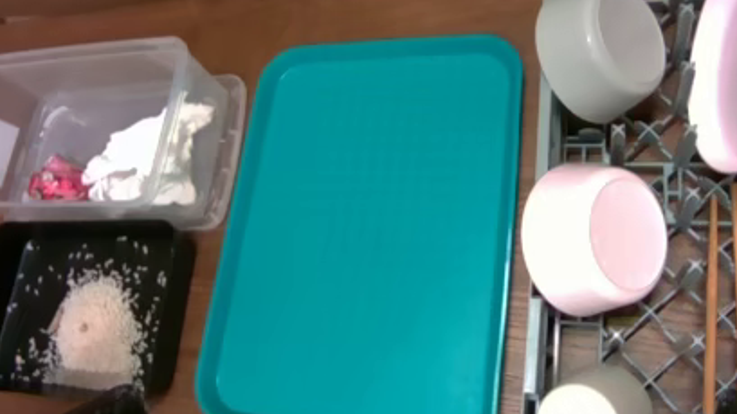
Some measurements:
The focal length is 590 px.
Which of the spot at pixel (x=710, y=344) and the spot at pixel (x=35, y=389) is at the front, depth-wise?
That would be the spot at pixel (x=710, y=344).
the spot at pixel (x=622, y=389) or the spot at pixel (x=298, y=278) nearer to camera
That's the spot at pixel (x=622, y=389).
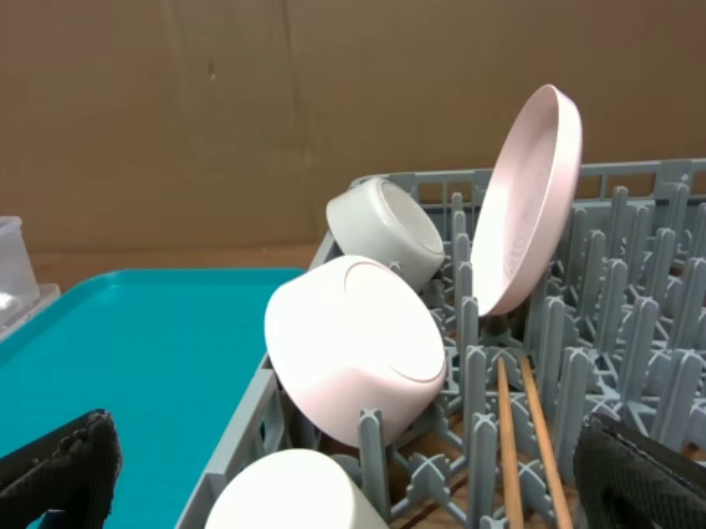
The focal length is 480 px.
Which of the spot at pixel (x=615, y=497) and the spot at pixel (x=699, y=169) is at the front, depth-wise?
That would be the spot at pixel (x=615, y=497).
the spot at pixel (x=505, y=304) or the spot at pixel (x=136, y=65) nearer to camera
That's the spot at pixel (x=505, y=304).
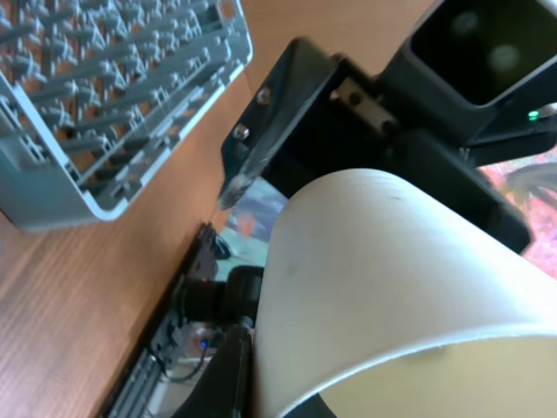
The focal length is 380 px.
Which of the spot at pixel (x=248, y=220) and the spot at pixel (x=118, y=175) is at the front, depth-wise?
That would be the spot at pixel (x=118, y=175).
the spot at pixel (x=434, y=269) or the spot at pixel (x=145, y=66) nearer to camera
That's the spot at pixel (x=434, y=269).
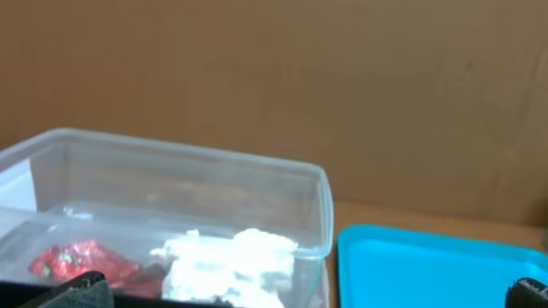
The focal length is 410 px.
Which of the spot at pixel (x=215, y=267) and the spot at pixel (x=530, y=208) is at the front, depth-wise?
That would be the spot at pixel (x=215, y=267).
the spot at pixel (x=453, y=66) or the spot at pixel (x=524, y=284) nearer to camera
That's the spot at pixel (x=524, y=284).
